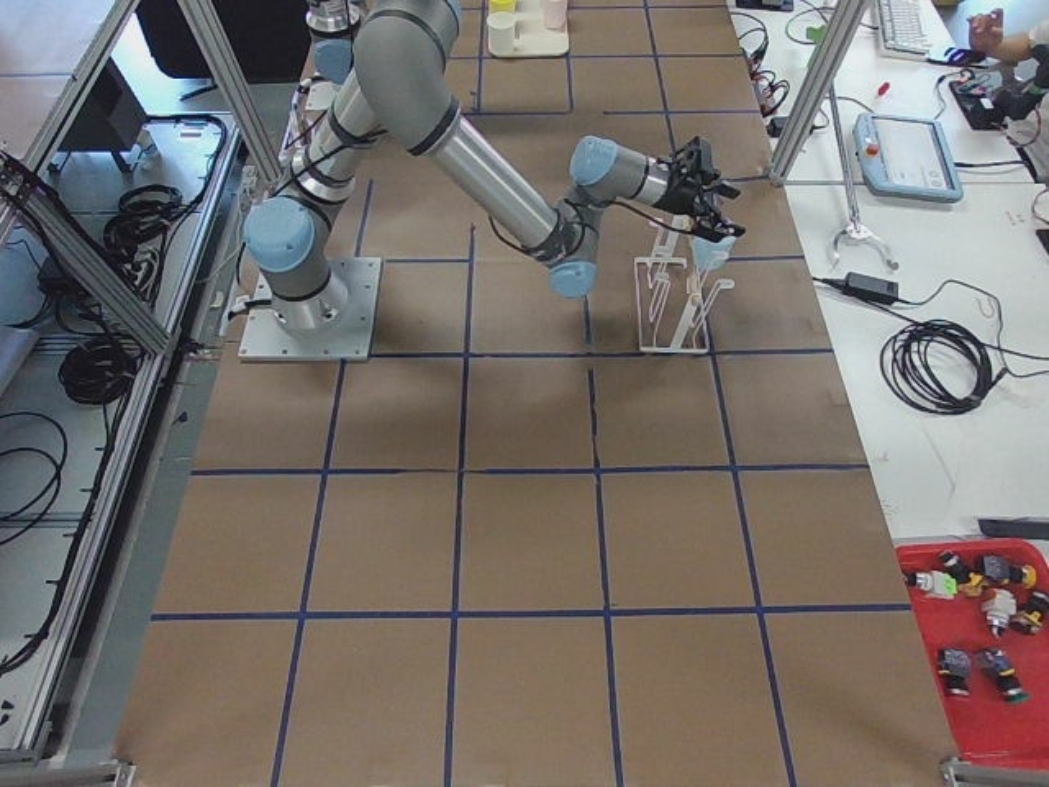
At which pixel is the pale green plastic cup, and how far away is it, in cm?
(502, 30), 159.7 cm
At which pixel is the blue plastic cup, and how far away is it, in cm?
(707, 254), 113.6 cm
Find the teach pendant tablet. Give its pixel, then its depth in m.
(908, 156), 1.518 m
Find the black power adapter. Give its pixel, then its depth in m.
(887, 291), 1.320 m
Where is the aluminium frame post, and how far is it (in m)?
(838, 40), 1.114 m
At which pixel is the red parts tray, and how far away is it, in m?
(982, 602), 1.001 m
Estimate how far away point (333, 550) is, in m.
0.996
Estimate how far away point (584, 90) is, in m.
1.581
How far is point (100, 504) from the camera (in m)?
1.714
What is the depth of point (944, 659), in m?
0.946
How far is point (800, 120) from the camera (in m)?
1.266
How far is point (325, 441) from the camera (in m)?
1.091
